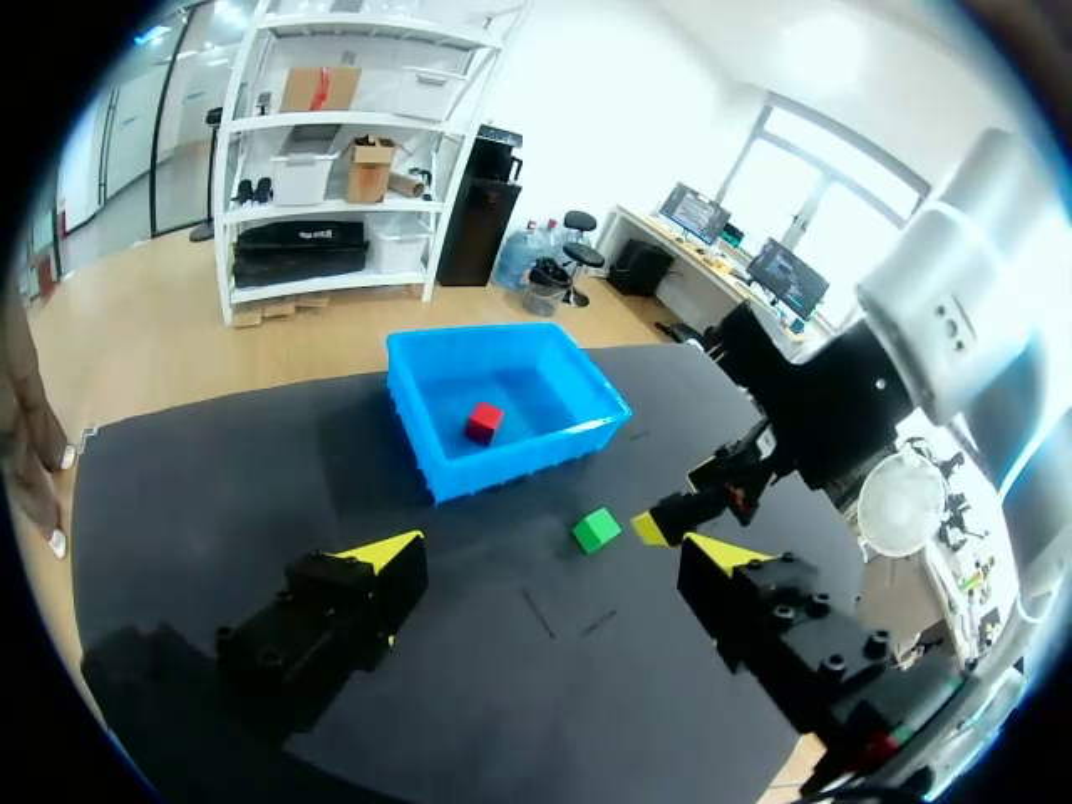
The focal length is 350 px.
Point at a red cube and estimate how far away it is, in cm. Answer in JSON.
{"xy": [483, 422], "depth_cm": 34.7}
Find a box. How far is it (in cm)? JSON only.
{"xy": [503, 469], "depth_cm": 31.5}
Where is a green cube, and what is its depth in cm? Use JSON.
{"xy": [595, 531], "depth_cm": 31.1}
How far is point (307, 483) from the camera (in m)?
0.26
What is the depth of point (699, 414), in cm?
59.0
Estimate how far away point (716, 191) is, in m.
2.82
